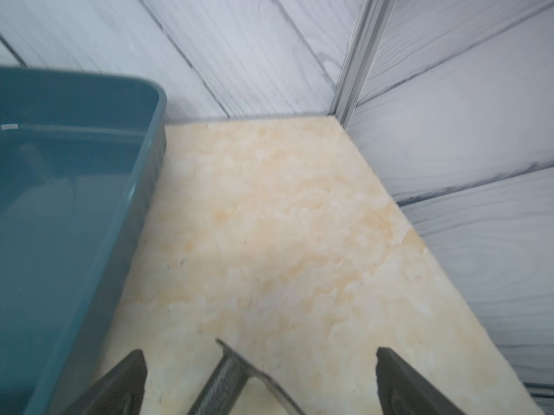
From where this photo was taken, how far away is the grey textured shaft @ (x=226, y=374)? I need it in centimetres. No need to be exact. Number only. 14
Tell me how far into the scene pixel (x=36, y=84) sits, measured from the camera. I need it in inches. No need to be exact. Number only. 10
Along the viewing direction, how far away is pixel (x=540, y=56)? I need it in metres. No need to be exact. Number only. 0.22
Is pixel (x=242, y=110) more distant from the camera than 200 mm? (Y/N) Y.
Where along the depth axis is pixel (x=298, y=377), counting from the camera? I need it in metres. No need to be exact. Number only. 0.17
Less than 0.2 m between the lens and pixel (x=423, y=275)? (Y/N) N.
